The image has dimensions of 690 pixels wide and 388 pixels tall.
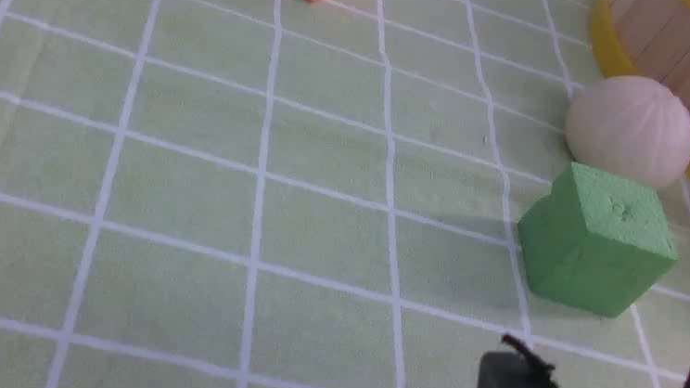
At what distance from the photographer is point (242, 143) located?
0.927 ft

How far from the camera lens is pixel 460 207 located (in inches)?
12.19

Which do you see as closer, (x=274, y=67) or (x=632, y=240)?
(x=632, y=240)

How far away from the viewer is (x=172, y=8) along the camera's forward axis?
12.52 inches

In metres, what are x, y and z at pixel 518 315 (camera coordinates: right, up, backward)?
(0.058, -0.040, -0.283)

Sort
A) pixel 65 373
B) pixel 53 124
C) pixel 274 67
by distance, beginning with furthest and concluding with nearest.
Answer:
pixel 274 67 > pixel 53 124 > pixel 65 373

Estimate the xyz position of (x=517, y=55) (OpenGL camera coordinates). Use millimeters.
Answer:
(83, 67, -410)

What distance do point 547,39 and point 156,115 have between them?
0.24 m

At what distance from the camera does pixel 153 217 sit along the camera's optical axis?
243 millimetres

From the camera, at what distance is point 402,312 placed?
26.1cm

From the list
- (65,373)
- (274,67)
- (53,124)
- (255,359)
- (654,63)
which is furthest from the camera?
(654,63)

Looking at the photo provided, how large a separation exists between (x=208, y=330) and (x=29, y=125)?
3.33 inches

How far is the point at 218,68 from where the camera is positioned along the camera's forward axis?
30.6 cm

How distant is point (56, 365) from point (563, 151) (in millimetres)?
238

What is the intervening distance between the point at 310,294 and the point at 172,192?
5.2 centimetres

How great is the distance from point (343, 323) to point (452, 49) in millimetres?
181

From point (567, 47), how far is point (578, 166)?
6.69 inches

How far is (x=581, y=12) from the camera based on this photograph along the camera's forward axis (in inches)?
18.24

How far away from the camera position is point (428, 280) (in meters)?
0.28

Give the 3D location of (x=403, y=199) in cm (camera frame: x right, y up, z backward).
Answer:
(2.1, -0.2, -29.9)

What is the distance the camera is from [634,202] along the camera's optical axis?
28.0cm

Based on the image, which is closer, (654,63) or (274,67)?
(274,67)

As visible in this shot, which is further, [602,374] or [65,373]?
[602,374]
